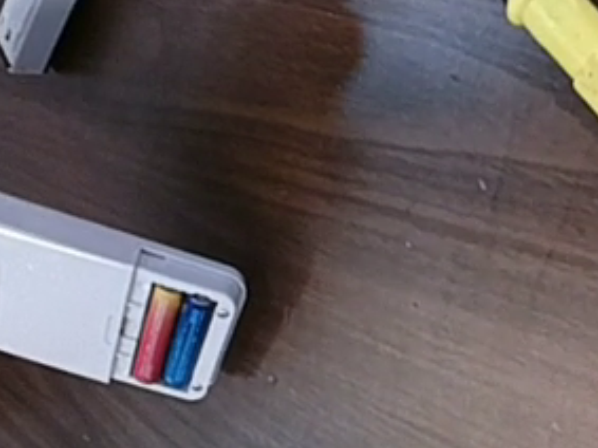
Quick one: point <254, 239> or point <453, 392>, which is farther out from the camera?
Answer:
Point <254, 239>.
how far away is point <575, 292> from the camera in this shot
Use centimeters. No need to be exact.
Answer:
17 centimeters.
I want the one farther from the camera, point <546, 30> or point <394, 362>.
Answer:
Point <394, 362>.
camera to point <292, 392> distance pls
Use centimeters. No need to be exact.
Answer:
24 centimeters.
